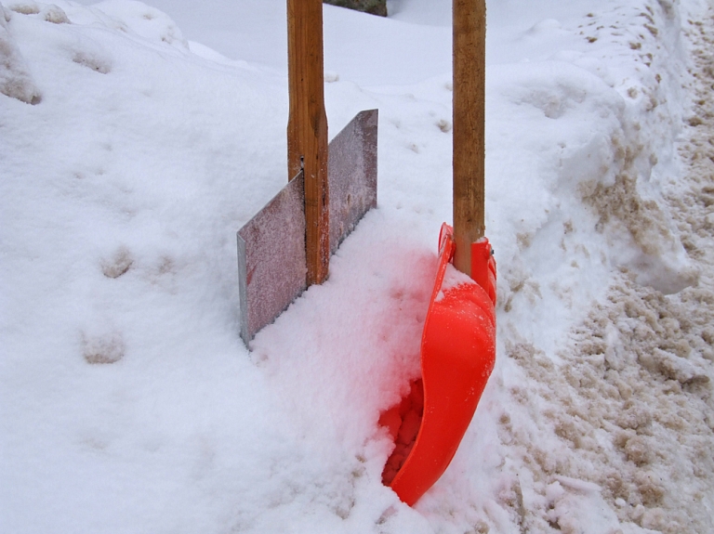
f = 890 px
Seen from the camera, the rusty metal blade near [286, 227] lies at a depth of 1.2 m.
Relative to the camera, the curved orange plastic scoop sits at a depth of 1.2 m.
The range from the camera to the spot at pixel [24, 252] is 1.2 m.
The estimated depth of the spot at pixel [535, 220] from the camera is 1.6 m.
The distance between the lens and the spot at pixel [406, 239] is 1.4 m.
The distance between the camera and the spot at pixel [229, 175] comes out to 1.4 m.
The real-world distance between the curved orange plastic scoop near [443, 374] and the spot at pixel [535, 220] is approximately 0.6 m.
